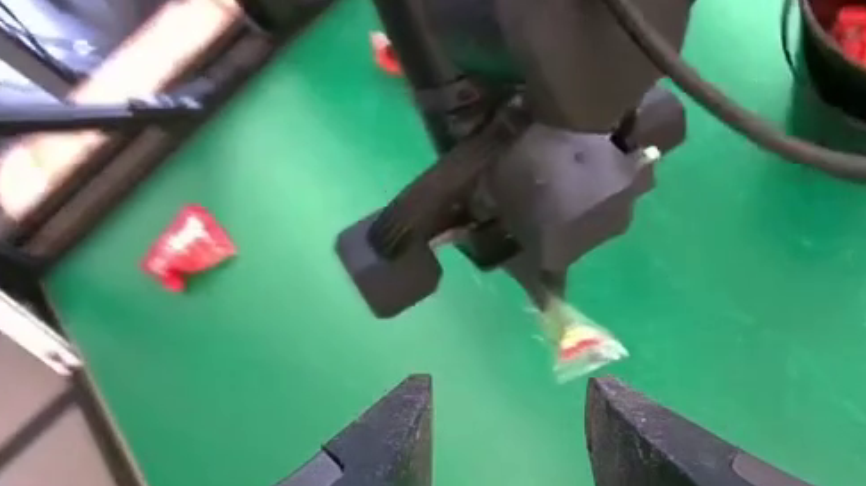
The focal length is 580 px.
In reality, the red candy packet at pixel [193, 248] is 7cm wide.
The photo places the red candy packet at pixel [193, 248] at a depth of 50cm.
